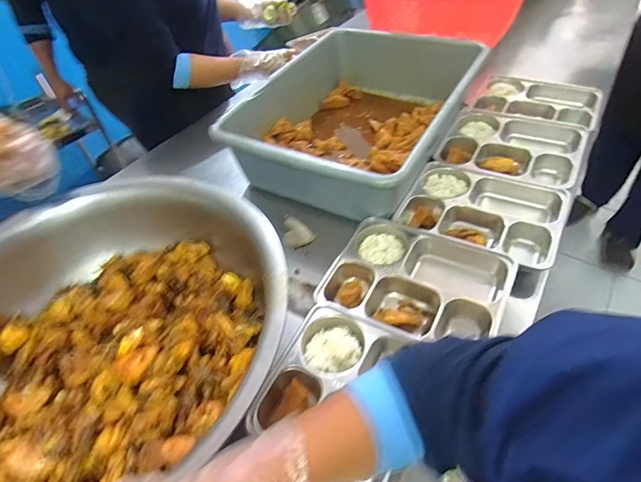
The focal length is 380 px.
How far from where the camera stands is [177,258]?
0.762 meters

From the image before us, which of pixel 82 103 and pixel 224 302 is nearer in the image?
pixel 224 302

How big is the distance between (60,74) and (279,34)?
1257mm

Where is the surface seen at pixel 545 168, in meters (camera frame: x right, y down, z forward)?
(0.544, -0.175, 0.919)

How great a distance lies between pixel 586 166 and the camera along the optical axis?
7.642 feet

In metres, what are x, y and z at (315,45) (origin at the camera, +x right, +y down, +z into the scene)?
(-0.015, -0.581, 1.135)

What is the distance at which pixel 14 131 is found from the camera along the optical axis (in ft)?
1.802

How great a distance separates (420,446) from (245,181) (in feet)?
2.663

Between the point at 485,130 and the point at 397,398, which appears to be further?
the point at 485,130

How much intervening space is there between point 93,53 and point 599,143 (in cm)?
268.1

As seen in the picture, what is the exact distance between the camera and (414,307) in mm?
658

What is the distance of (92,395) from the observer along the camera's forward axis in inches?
22.11

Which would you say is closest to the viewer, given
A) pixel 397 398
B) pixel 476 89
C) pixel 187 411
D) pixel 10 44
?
pixel 397 398

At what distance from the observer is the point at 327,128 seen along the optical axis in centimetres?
116.2

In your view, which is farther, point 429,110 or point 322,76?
point 322,76

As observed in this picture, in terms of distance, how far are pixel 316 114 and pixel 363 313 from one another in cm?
72.6

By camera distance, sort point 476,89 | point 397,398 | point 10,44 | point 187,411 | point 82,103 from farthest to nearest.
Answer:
point 10,44 → point 82,103 → point 476,89 → point 187,411 → point 397,398

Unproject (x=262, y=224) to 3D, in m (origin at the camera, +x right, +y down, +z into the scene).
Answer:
(-0.093, -0.027, 0.614)

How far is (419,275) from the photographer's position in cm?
73.7

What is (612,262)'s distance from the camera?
2.217m

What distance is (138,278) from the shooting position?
0.725 m

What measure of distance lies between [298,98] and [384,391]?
101.4 cm

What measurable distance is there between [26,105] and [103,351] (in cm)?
227.2
